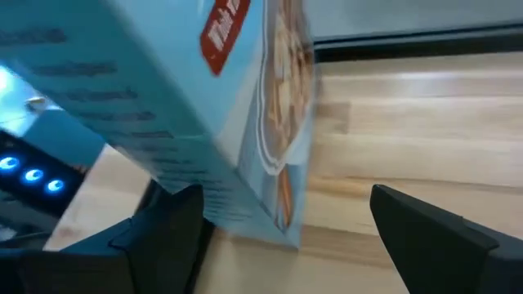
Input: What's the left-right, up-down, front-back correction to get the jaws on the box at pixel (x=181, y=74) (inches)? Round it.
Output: 1 left; 2 up; 1 back
